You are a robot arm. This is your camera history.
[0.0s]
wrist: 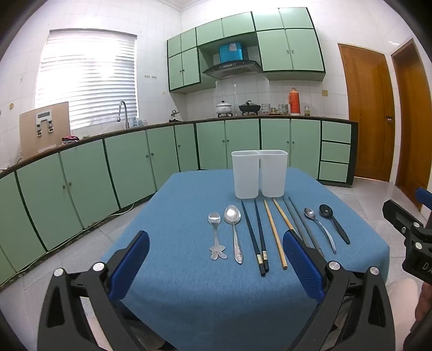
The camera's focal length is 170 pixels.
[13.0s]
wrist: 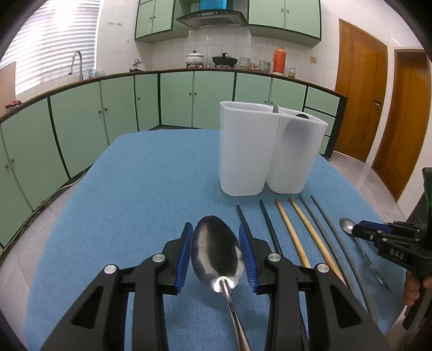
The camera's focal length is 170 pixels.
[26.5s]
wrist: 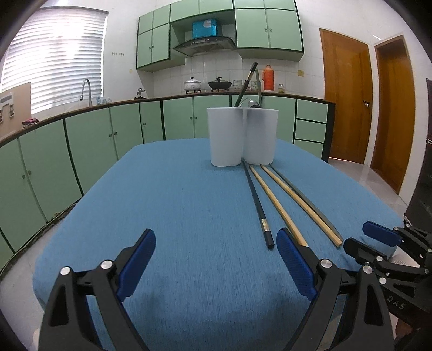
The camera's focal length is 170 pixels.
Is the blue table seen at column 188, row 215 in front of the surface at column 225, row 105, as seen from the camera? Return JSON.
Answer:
{"estimate": true}
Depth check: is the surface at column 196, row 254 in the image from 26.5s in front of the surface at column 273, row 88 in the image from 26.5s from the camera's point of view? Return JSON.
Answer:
{"estimate": true}
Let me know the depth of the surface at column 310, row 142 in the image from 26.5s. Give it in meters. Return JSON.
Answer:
{"estimate_m": 1.60}
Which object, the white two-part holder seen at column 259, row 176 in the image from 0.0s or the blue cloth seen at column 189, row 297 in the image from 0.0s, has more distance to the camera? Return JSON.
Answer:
{"estimate": "white two-part holder"}
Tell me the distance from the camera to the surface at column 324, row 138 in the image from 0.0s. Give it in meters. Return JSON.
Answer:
{"estimate_m": 1.49}
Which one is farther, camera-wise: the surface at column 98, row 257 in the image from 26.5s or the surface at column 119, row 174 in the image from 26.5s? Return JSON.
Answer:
{"estimate": "surface at column 119, row 174 in the image from 26.5s"}
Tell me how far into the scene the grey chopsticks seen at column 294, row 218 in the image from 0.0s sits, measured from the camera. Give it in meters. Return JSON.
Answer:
{"estimate_m": 0.33}
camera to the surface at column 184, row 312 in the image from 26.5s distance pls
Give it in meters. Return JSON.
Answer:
{"estimate_m": 0.10}
